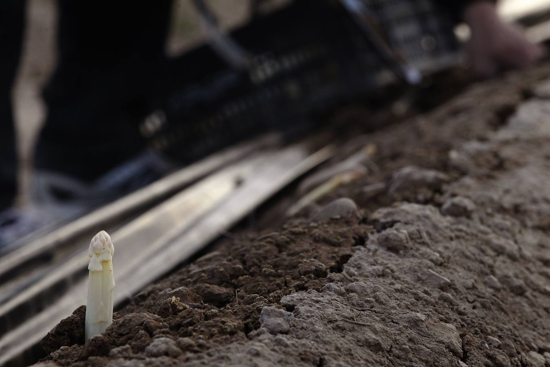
Tell me which of the white asparagus spear at <100, 285> and the small stone at <416, 179> sits nearer to the lens.
a. the small stone
b. the white asparagus spear
Answer: b.
Give me the range from the camera to the dirt clod at <66, 332>.
a. 39.7 centimeters
b. 69.2 centimeters
Answer: b.
Along the viewing direction, how far away is the point at <523, 129>?
a. 75.5 centimeters
b. 109.3 centimeters
Answer: b.
how far away is the point at <530, 167> from the camera in this shot
a. 50.2 centimeters
b. 98.3 centimeters
Answer: b.
From this vantage point, how far off is the point at <128, 259>?
a. 156.9 centimeters
b. 98.7 centimeters
Answer: b.
